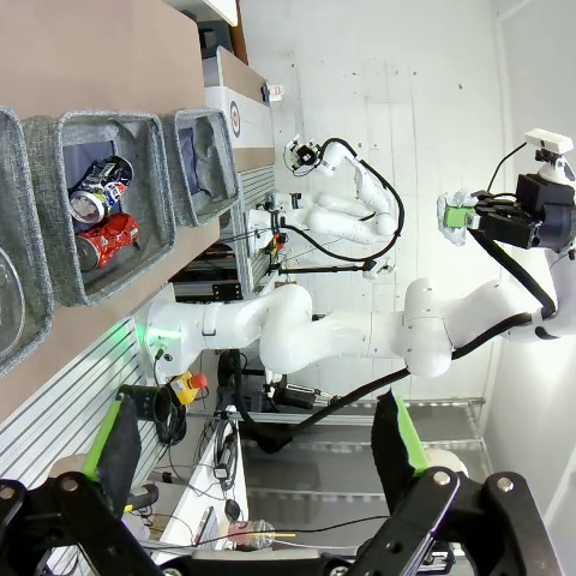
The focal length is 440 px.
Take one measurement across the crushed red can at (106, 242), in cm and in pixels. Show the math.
Real span ~ 4.4 cm
Endpoints: (98, 227), (114, 255)
Span in pixels = sqrt((114 - 98)**2 + (255 - 227)**2) = 32 px
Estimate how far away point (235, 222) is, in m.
2.101
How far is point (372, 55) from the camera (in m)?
3.257
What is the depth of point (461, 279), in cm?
363.6
